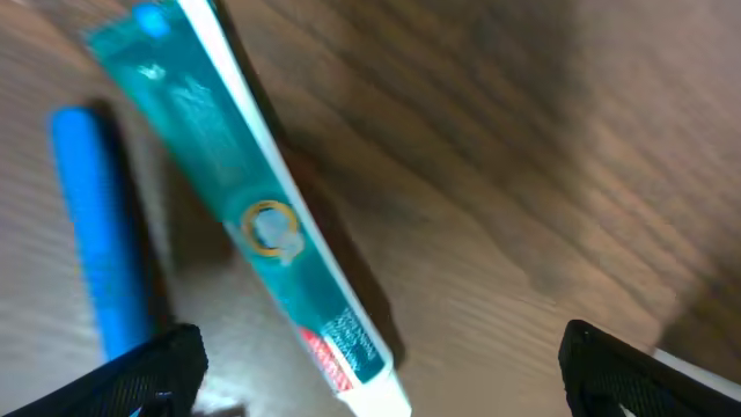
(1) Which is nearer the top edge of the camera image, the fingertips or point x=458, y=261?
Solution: point x=458, y=261
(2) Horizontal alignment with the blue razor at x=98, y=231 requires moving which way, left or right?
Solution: left
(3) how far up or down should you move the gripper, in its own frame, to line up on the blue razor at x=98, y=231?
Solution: 0.9 inches up
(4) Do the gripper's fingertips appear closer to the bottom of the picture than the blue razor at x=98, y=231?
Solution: yes
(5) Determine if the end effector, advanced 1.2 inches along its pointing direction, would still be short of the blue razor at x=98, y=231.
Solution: no
